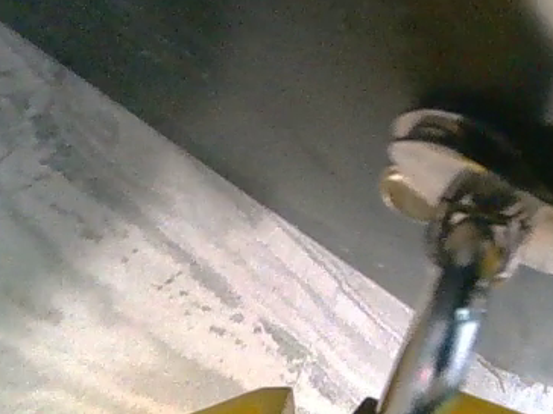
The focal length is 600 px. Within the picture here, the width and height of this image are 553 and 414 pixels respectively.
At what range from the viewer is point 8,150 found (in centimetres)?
8.2

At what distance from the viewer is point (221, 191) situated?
101mm

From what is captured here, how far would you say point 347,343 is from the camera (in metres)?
0.123

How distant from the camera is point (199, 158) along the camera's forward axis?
0.098 metres

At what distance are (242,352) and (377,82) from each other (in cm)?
6.6

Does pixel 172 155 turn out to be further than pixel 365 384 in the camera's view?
No

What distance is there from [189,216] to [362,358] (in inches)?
2.06

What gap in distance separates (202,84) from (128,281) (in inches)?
1.43

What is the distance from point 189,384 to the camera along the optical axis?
0.102 metres

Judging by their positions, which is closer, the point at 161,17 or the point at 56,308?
the point at 161,17

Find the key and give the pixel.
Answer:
(444, 331)

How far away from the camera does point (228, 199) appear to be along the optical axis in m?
0.102

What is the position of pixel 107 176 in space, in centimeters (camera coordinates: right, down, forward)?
(-2.5, -0.4, 9.0)

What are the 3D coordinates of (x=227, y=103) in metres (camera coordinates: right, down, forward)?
(-0.006, -0.013, 0.074)

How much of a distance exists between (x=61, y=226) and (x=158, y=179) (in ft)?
0.052

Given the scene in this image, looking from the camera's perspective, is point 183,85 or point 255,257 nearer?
point 183,85

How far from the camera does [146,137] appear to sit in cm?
9.2

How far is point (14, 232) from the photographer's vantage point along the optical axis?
0.083 metres
